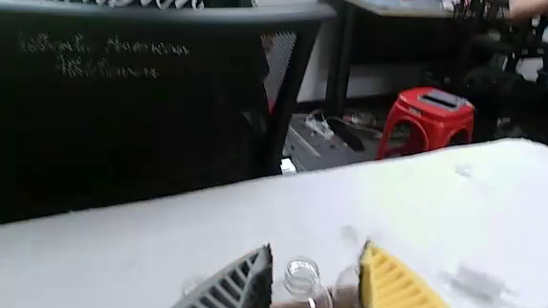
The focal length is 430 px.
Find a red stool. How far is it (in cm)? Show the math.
Location: (441, 116)
Endpoints: (385, 126), (473, 109)
Size in the image = sqrt((473 - 385)^2 + (126 - 109)^2) = 90 px
Physical size ≈ 33.3 cm
Distance = focal length * physical size / size in the image = 430 * 33.3 / 90 = 159.1 cm
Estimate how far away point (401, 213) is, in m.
0.49
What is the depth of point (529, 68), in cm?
176.4
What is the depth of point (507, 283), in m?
0.41
